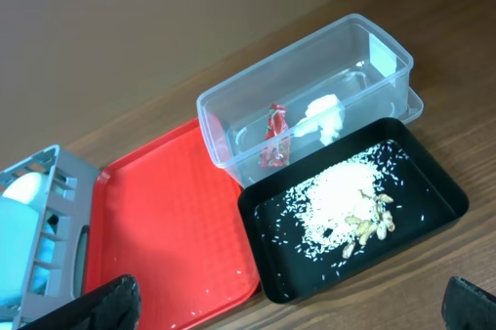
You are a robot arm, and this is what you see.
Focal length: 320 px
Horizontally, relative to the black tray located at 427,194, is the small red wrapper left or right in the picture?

left

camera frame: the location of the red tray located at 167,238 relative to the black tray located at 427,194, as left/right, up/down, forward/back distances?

387 mm to the left / 80 mm down / 104 mm forward

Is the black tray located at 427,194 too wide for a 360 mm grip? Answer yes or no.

no

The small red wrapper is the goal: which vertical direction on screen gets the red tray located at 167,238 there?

up

